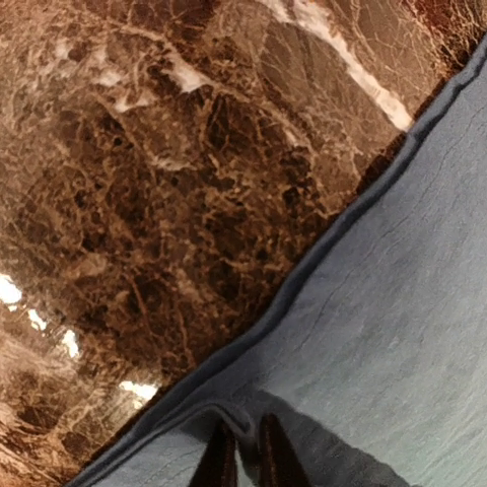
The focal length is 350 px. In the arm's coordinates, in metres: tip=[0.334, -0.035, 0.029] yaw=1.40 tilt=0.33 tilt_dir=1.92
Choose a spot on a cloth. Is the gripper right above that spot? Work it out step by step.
Cloth: pixel (408, 355)
Where the gripper would land: (235, 399)
Error right in the image ≈ 0.070 m
Error up in the image ≈ 0.001 m
Image right, in the arm's axes = (cos(yaw), sin(yaw)) = (cos(1.40), sin(1.40)) = (0.170, 0.985)
Image up, in the arm's axes = (-sin(yaw), cos(yaw)) = (-0.985, 0.170)
Move = error right · image right + error up · image up = 0.070 · (0.170, 0.985) + 0.001 · (-0.985, 0.170) = (0.011, 0.069) m
New position = tip + move = (0.334, -0.035) + (0.011, 0.069) = (0.345, 0.034) m
Length of the move = √(0.011² + 0.069²) = 0.070 m
Lined up (within 0.02 m)? 0.070 ≥ 0.02, so no
